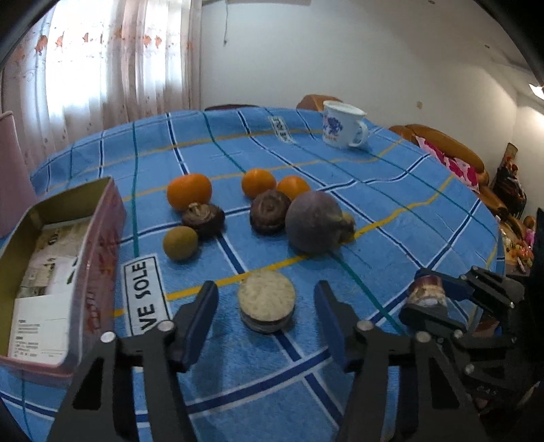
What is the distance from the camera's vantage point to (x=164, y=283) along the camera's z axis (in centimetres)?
13.8

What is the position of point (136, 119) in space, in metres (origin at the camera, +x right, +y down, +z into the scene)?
(-0.929, -0.809, 1.110)

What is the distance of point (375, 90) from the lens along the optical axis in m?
1.830

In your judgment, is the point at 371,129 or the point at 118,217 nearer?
the point at 118,217

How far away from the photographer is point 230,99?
6.810 feet

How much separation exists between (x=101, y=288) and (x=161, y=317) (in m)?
0.049

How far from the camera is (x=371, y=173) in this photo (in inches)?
12.73

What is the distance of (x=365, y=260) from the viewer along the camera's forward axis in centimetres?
16.8

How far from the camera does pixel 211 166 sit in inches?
11.38

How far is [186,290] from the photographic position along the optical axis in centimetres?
13.6

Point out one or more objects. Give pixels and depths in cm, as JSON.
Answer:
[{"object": "flat pale-topped slice", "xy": [266, 299], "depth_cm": 10.8}]

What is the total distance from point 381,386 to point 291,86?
2.590 meters

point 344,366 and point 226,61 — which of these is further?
point 226,61

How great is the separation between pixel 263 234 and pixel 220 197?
0.250 ft

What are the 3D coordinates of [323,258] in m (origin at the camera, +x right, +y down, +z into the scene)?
(0.048, 0.022, 0.168)

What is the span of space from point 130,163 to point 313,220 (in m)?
0.332

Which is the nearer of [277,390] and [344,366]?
[344,366]

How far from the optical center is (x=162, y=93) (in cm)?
135.6
